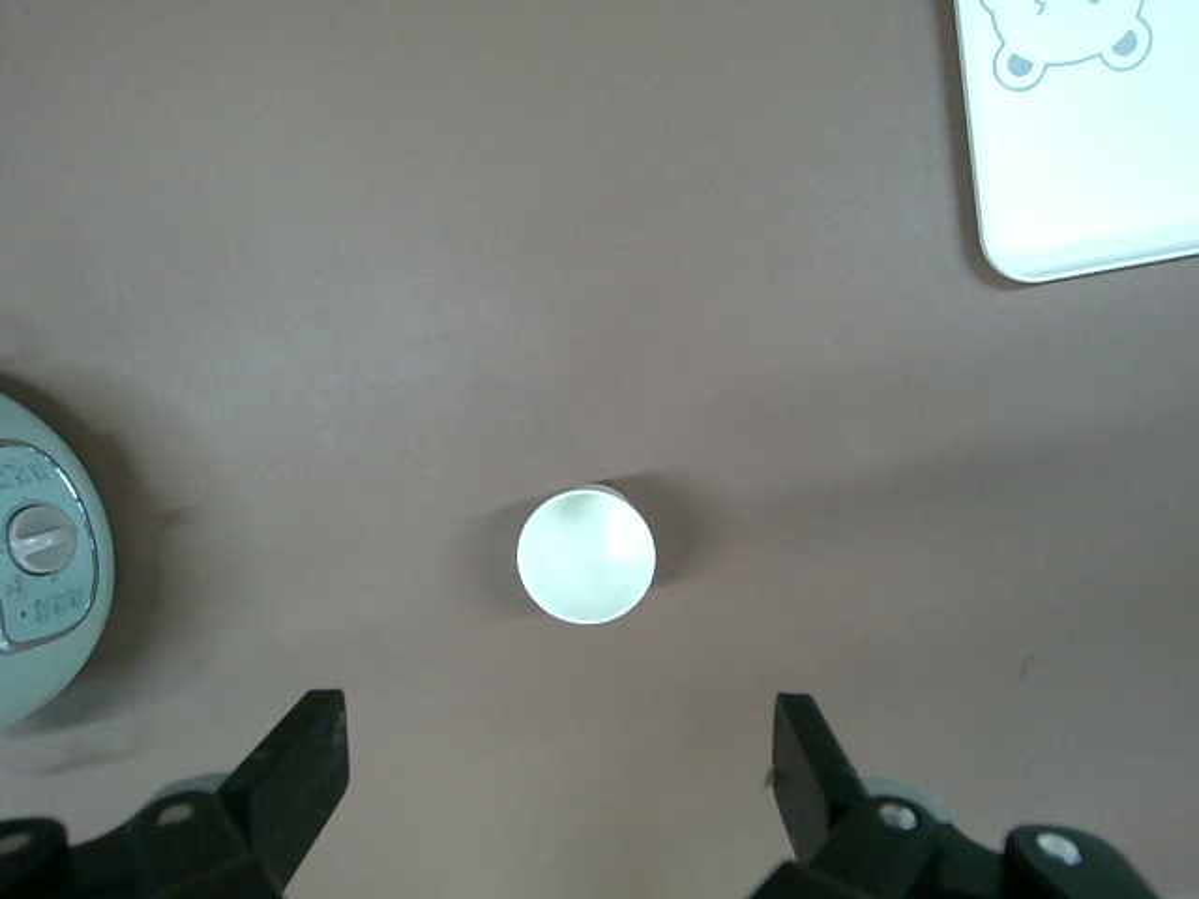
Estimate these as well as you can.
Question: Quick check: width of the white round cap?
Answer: Roughly 7.8 centimeters.

